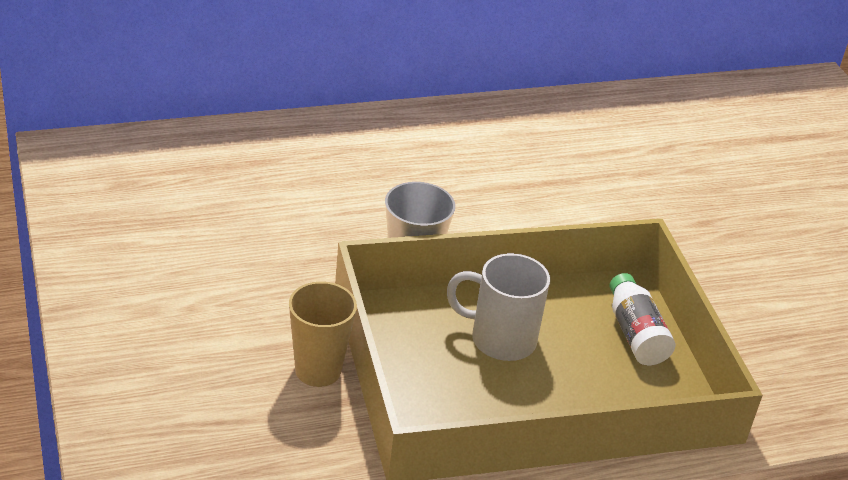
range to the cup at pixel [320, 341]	1.5 m
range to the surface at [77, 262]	1.6 m
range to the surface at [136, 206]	1.7 m
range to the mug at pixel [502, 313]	1.5 m
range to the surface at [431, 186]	1.7 m
